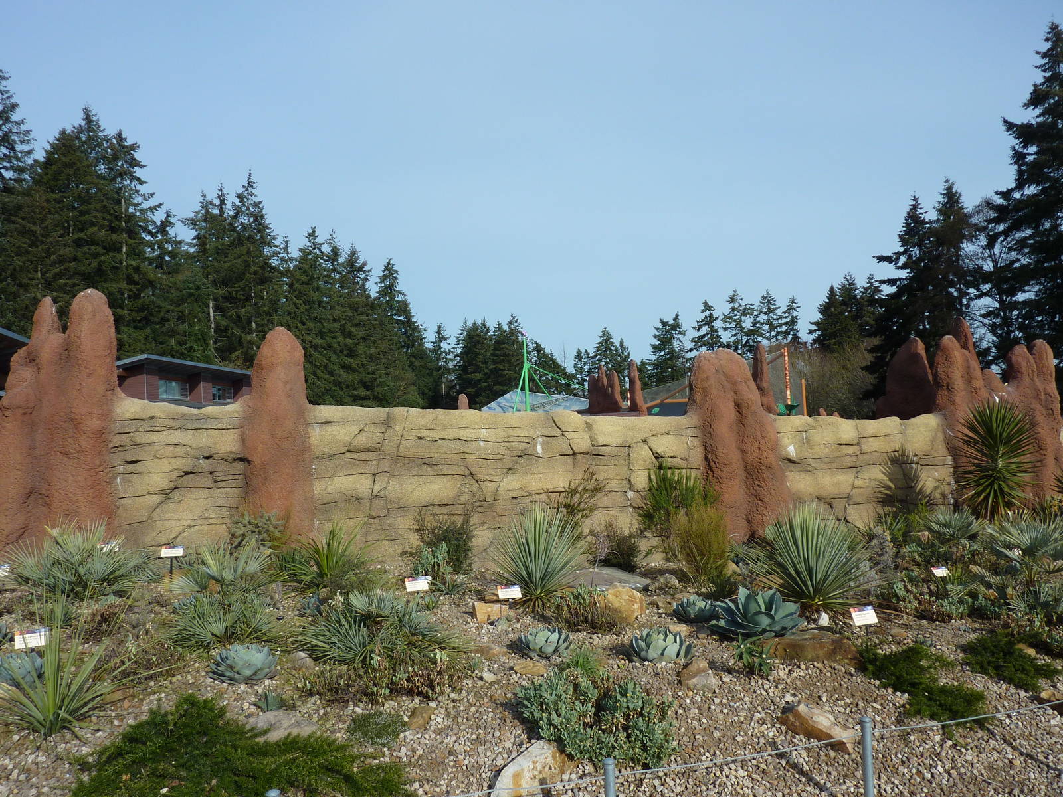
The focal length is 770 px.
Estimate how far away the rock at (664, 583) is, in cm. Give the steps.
Edges: (649, 584), (680, 586)
True size: about 24.6 cm
Apparent size = sqrt((680 - 649)^2 + (586 - 584)^2) = 31 px
Distance from the camera = focal length * true size / apparent size = 770 * 24.6 / 31 = 611.0 cm
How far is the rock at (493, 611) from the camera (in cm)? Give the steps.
Edges: (472, 612), (508, 614)
True size: about 22.7 cm
Apparent size = sqrt((508 - 472)^2 + (614 - 612)^2) = 36 px
Distance from the camera = focal length * true size / apparent size = 770 * 22.7 / 36 = 485.5 cm
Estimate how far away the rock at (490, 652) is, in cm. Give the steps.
Edges: (472, 651), (507, 651)
True size: about 21.1 cm
Apparent size = 507 - 472 = 35 px
Distance from the camera = focal length * true size / apparent size = 770 * 21.1 / 35 = 464.2 cm
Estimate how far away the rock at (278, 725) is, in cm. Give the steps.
Edges: (247, 723), (318, 727)
True size: about 29.9 cm
Apparent size = sqrt((318 - 247)^2 + (727 - 723)^2) = 71 px
Distance from the camera = focal length * true size / apparent size = 770 * 29.9 / 71 = 324.3 cm
